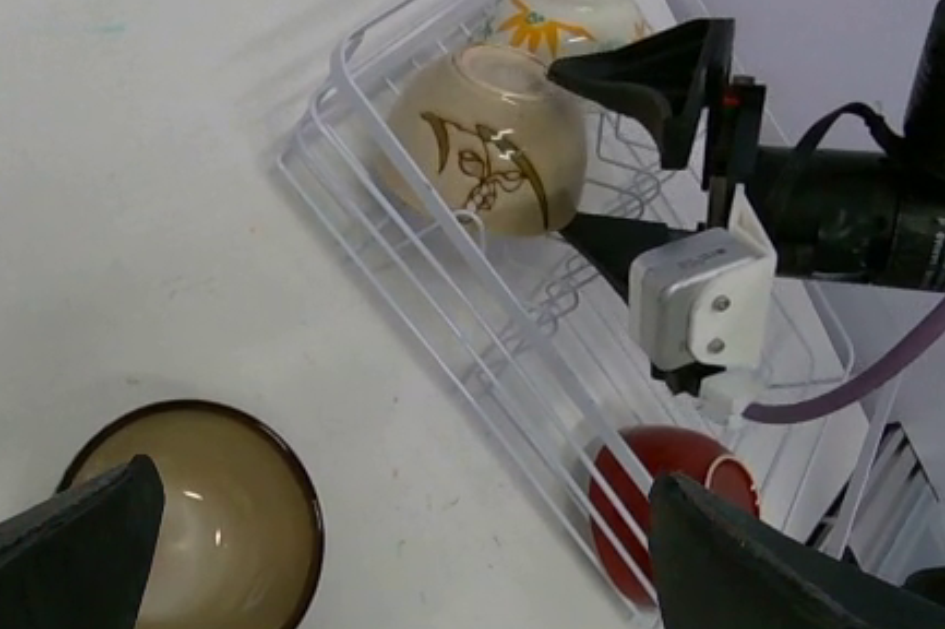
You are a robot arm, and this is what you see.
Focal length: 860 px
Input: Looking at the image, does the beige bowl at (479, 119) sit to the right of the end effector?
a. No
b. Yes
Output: b. Yes
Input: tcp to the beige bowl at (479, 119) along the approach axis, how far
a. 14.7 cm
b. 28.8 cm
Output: b. 28.8 cm
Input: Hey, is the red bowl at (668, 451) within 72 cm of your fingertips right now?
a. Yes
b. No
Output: a. Yes
